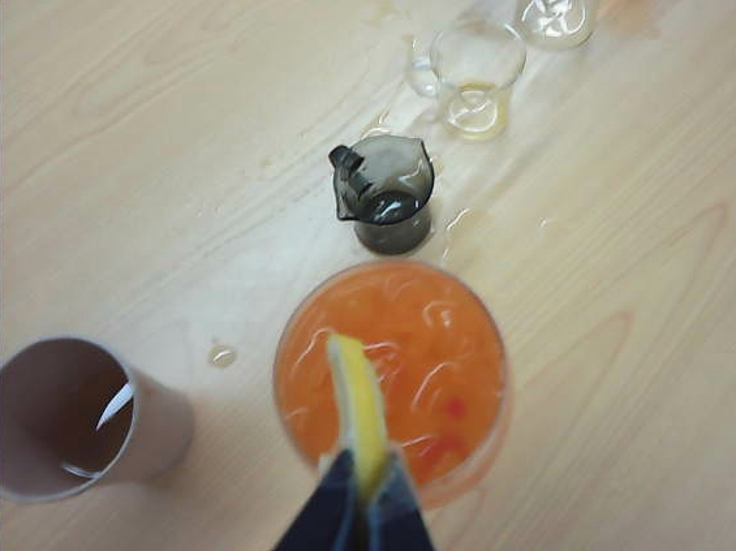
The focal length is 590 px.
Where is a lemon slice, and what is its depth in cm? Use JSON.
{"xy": [364, 437], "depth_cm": 10.4}
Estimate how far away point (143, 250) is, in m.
0.396
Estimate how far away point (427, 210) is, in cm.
37.7
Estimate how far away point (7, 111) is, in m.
0.444
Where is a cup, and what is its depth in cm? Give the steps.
Pixel: (470, 69)
Edge pixels: (411, 58), (510, 88)
Span in pixels = sqrt((510 - 411)^2 + (88 - 58)^2) = 103 px
Physical span ≈ 7.9 cm
Depth = focal length * physical span / span in pixels = 590 * 7.9 / 103 = 45.3 cm
